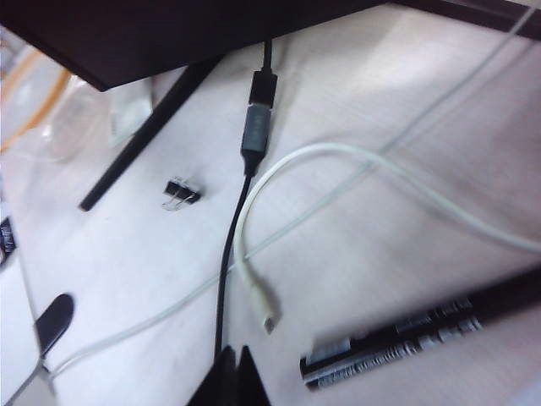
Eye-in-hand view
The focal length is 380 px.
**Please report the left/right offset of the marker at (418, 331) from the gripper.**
76 mm right

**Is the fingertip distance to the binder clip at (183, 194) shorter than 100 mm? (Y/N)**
N

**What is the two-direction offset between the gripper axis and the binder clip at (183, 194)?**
72 mm left, 79 mm down

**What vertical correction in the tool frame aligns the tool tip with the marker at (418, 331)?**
69 mm down

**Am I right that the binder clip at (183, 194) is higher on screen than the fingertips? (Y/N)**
Y

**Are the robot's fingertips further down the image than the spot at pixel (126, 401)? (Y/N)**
N

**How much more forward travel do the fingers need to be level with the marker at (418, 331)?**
65 mm

